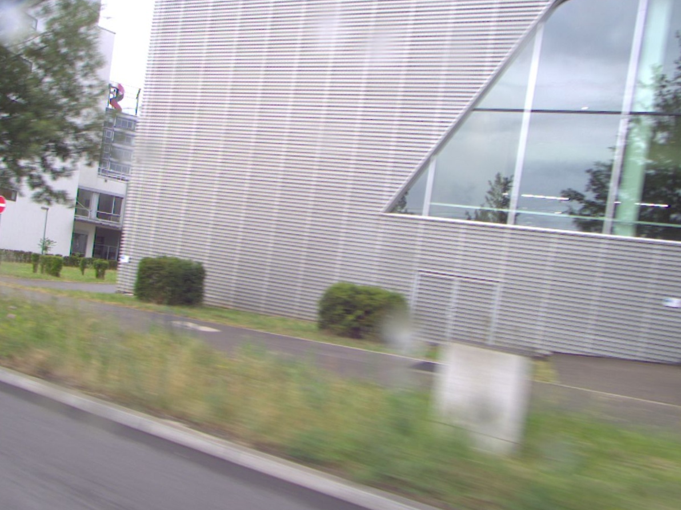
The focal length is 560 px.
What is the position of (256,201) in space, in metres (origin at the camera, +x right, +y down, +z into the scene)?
(-2.92, -1.76, 19.48)

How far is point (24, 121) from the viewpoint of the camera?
394 inches

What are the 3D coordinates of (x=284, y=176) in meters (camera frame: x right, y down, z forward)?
(-1.92, -2.55, 19.20)

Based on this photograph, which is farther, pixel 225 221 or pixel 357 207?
pixel 225 221

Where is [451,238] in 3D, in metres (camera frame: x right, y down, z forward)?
(3.28, -0.46, 17.17)

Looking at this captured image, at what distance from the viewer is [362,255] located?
18050 millimetres

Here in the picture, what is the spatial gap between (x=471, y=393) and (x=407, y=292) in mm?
11866

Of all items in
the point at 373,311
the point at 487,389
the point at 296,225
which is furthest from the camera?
the point at 296,225

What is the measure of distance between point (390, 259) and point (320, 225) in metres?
2.63

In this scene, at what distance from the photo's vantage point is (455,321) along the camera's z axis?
16.9 metres

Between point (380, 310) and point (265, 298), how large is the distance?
256 inches

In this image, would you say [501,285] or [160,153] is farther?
[160,153]

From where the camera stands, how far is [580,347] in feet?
51.6

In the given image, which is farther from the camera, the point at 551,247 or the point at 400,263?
the point at 400,263

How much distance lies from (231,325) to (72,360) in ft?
22.0

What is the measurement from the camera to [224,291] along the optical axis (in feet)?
64.4

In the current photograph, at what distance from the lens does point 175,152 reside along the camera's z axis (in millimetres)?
20758

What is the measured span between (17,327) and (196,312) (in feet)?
28.4

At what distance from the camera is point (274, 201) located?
63.2 ft

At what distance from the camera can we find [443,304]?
17037 mm

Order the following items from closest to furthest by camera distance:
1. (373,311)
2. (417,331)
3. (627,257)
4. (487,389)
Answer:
(487,389) < (373,311) < (627,257) < (417,331)

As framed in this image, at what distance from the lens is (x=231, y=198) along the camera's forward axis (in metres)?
19.9

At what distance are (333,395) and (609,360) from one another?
35.2ft
